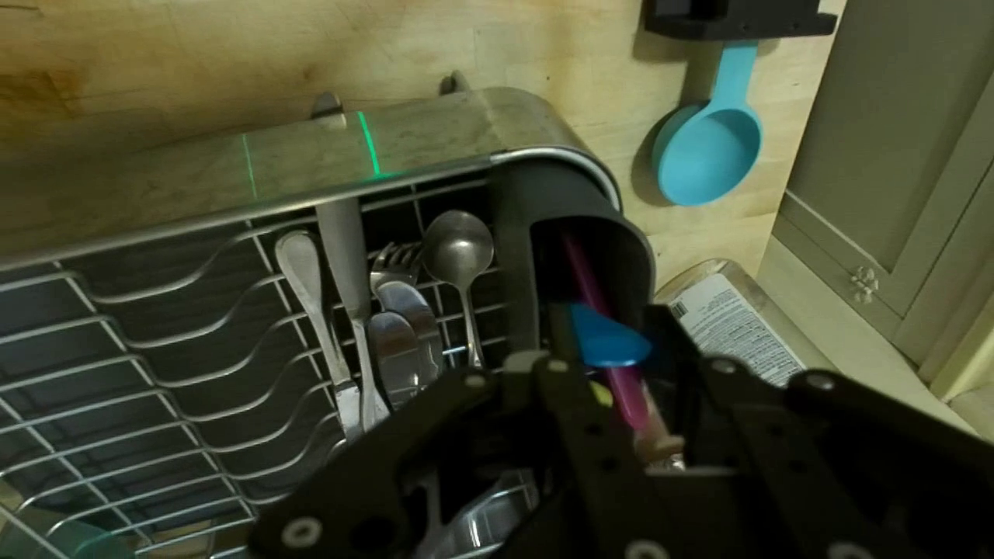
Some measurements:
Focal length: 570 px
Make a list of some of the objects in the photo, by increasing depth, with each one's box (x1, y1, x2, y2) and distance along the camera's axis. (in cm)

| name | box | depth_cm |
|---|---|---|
| dark gray utensil holder | [491, 160, 655, 352] | 21.6 |
| metal table knife | [315, 197, 389, 432] | 29.6 |
| metal table knife | [275, 231, 363, 443] | 30.0 |
| metal spoon | [422, 210, 494, 368] | 31.2 |
| metal fork | [370, 242, 422, 293] | 32.0 |
| metal table knife | [376, 280, 443, 384] | 33.7 |
| metal dish rack | [0, 173, 508, 557] | 34.6 |
| metal table knife | [369, 311, 428, 411] | 34.7 |
| turquoise measuring scoop | [652, 41, 763, 206] | 37.9 |

